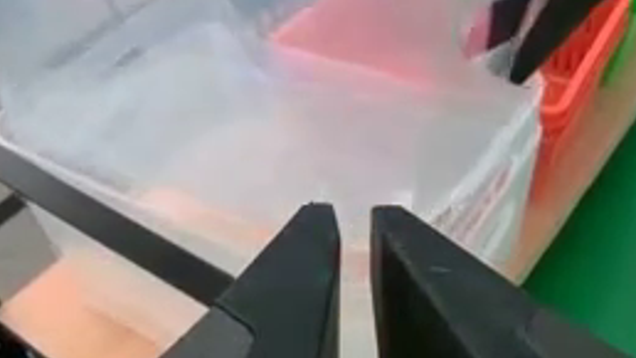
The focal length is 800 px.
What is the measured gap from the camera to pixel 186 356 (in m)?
0.07

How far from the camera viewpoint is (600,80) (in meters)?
0.46

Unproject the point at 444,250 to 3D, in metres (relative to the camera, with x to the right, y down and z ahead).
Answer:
(0.014, 0.008, 0.090)

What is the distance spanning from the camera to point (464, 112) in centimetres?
26.7

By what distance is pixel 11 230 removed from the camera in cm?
188.5

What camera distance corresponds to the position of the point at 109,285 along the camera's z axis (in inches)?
14.17

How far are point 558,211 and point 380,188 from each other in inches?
6.08

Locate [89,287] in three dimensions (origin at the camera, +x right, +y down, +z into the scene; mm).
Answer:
(-109, 51, 379)

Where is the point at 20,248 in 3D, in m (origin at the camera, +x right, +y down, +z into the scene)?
(-0.691, 0.158, 1.837)

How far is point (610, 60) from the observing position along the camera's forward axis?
44.8cm

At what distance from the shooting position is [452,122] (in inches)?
10.55

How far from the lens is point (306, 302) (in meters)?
0.08

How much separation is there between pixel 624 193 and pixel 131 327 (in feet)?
0.95

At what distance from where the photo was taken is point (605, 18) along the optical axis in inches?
16.50
